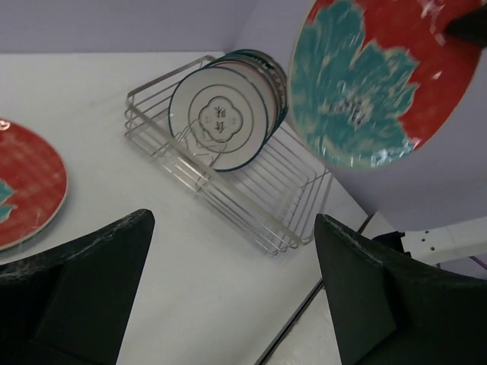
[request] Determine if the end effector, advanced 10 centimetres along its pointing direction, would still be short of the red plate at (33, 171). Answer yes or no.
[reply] Yes.
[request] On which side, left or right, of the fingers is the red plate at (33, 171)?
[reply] Left.
